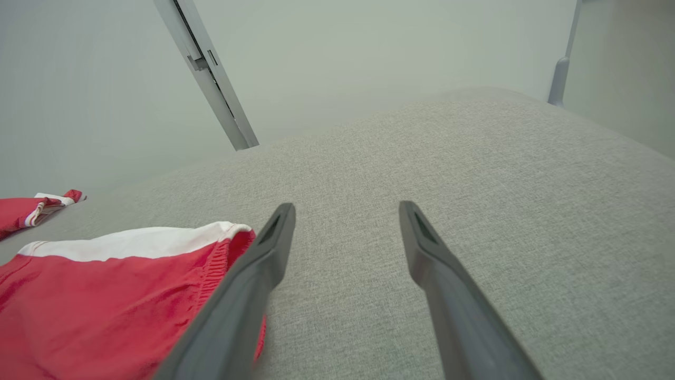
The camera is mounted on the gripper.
the spot at pixel (112, 350) distance from viewpoint = 17.4 cm
the spot at pixel (276, 336) distance from viewpoint = 17.7 cm
the garment seen at (105, 296) distance from viewpoint = 20.9 cm
the spot at pixel (372, 274) distance from viewpoint = 19.6 cm
the spot at pixel (61, 280) distance from viewpoint = 22.2 cm
